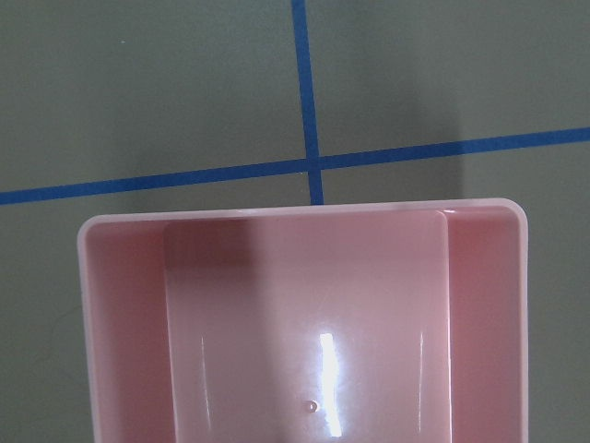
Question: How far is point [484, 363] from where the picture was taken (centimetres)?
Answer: 27.8 centimetres

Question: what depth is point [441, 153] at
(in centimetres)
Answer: 32.5 centimetres

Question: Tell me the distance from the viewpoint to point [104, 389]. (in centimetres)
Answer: 25.3 centimetres

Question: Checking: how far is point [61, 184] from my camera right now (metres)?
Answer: 0.342 metres

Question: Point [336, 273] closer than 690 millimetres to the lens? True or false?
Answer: True

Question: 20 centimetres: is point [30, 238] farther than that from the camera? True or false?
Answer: True

